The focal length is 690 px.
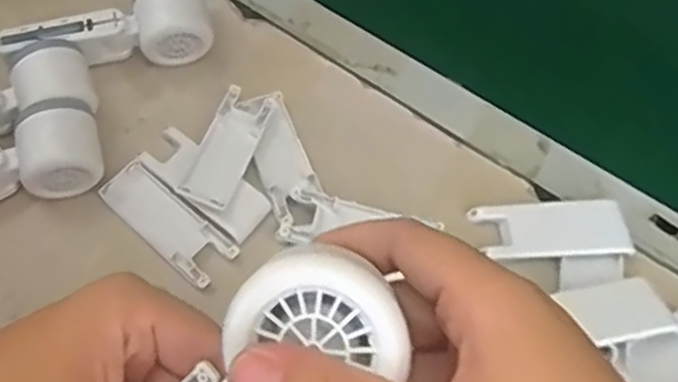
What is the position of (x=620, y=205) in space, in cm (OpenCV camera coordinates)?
(19.4, 0.7, 54.7)

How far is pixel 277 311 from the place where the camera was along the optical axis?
0.224 m

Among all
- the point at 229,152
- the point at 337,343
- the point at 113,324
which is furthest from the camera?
the point at 229,152

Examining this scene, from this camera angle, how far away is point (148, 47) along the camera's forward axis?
0.515 metres

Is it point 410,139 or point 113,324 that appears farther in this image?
point 410,139

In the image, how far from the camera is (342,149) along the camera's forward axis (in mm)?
547

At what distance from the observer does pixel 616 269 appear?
1.708ft

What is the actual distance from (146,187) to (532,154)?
290 mm

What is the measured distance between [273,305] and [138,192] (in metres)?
0.307

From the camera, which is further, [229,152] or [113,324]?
[229,152]

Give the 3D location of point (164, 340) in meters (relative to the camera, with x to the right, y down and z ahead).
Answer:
(-0.066, 0.055, 0.255)

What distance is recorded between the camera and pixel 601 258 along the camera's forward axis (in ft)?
1.713

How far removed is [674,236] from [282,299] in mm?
409

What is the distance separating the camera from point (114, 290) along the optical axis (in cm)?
25.6

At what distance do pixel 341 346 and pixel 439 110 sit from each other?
1.203 feet

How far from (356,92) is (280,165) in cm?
9.1

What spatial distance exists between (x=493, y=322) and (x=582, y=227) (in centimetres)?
32.9

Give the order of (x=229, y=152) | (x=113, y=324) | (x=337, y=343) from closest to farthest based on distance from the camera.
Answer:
(x=337, y=343) < (x=113, y=324) < (x=229, y=152)

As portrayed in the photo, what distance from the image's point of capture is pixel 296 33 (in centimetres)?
57.6

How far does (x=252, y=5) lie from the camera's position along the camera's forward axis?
1.878 feet

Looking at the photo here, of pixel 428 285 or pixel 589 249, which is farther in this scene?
pixel 589 249

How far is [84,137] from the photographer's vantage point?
17.97 inches

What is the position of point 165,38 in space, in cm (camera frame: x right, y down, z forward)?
(-13.3, -11.6, 50.6)
